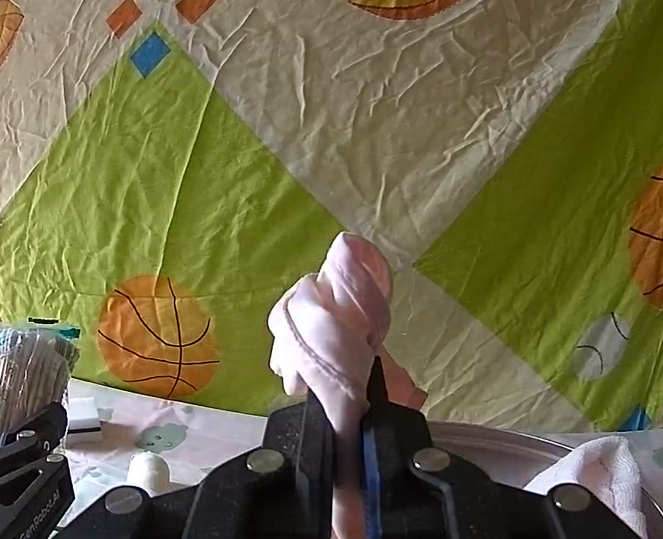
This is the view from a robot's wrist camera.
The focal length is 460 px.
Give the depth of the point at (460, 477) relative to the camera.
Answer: 2.9 inches
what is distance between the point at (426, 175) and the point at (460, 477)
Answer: 13.5 inches
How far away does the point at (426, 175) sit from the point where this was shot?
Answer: 15.3 inches
